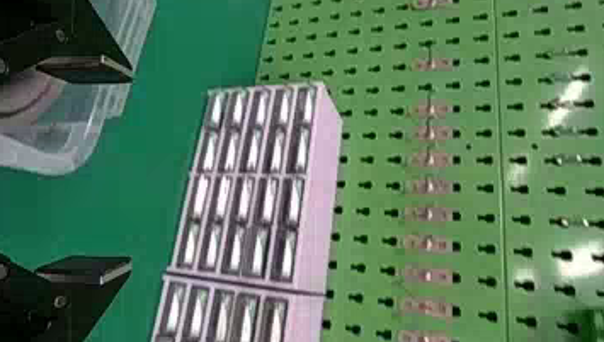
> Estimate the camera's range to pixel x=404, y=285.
Approximately 604 mm
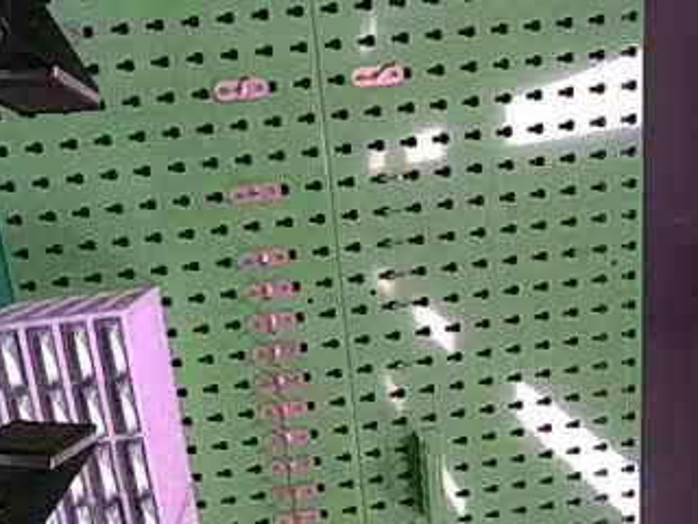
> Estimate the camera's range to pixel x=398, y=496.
Approximately 809 mm
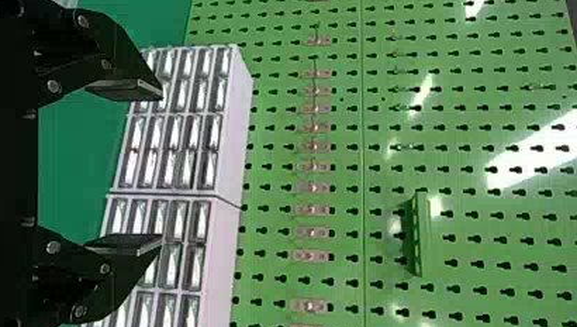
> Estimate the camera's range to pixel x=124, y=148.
Approximately 615 mm
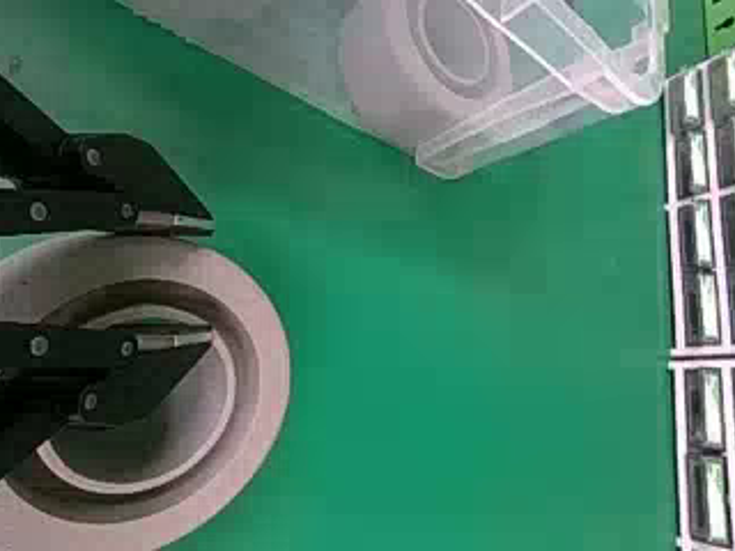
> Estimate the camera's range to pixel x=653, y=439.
Approximately 430 mm
